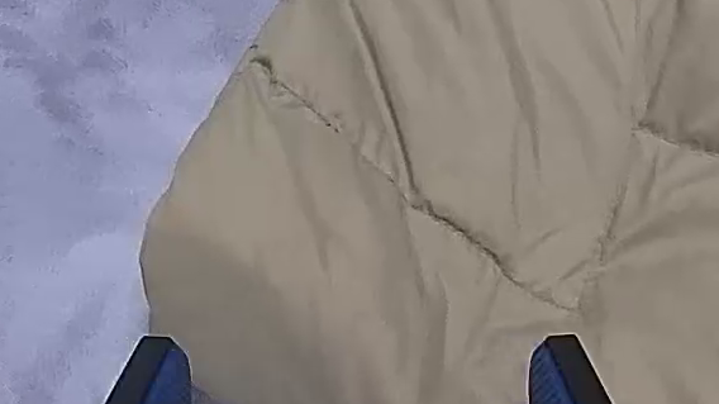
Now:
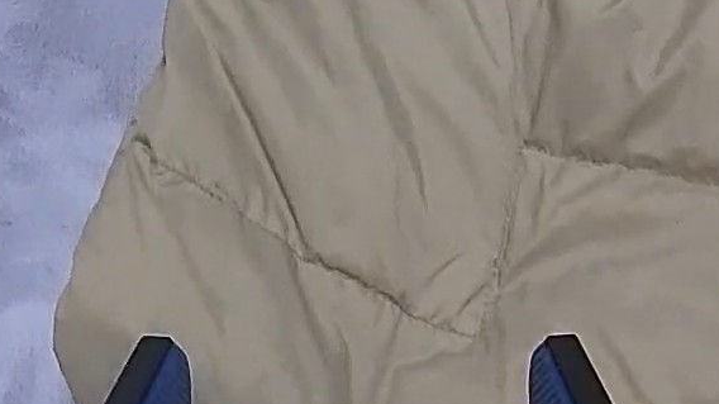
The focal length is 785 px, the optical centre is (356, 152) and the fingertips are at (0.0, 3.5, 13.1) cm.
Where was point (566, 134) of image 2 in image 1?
[682, 120]
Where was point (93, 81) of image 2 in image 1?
[203, 25]
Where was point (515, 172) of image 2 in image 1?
[628, 152]
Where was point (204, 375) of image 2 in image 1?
[301, 310]
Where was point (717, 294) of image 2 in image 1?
out of view
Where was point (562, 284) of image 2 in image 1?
[666, 268]
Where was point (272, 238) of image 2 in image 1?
[384, 179]
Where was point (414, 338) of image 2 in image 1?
[513, 303]
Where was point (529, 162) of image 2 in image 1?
[643, 144]
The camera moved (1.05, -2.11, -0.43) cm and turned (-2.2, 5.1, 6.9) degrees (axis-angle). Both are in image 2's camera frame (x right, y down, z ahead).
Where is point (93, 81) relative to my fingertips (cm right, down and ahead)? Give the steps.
Match in image 1: (203, 25)
Lens distortion: small
With the camera's turn undone = (203, 25) rotated by (2.2, -5.1, -6.9) degrees = (111, 15)
Disparity in y = 15 - 81 = -66 px
Pixels from centre = 15 - 152 = -137 px
Depth = (focal length * move down - pixels from centre * move ahead) / disparity = (785 * (-2.11) - (-137) * (-0.43)) / (-66) = (-1656.35 - 58.91) / (-66) = -1715.26 / (-66) = 26.0 cm
Right of the camera: about -9.2 cm
Down from the camera: about -2.4 cm
Offset = (right, down, depth) - fingertips = (-9.2, -2.4, 26.0) - (0.0, 3.5, 13.1) = (-9.2, -5.9, 12.9) cm
Would the fingertips close on that exact spot? no
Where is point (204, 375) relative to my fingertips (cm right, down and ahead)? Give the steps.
Match in image 1: (301, 310)
Lens distortion: too large to triangulate
Depth: about 18.0 cm
Right of the camera: about -3.7 cm
Down from the camera: about 5.3 cm
Offset = (right, down, depth) - fingertips = (-3.7, 5.3, 18.0) - (0.0, 3.5, 13.1) = (-3.7, 1.8, 4.9) cm
Would the fingertips close on that exact spot? no
